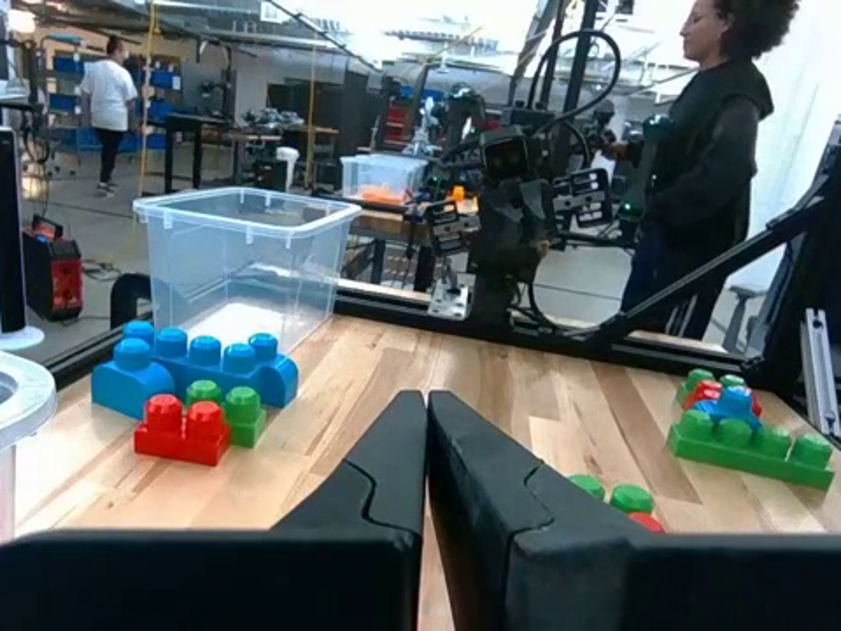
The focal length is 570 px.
- fingertips → the red block at pixel (172,437): 14 in
- fingertips → the small green block at pixel (631,498): 13 in
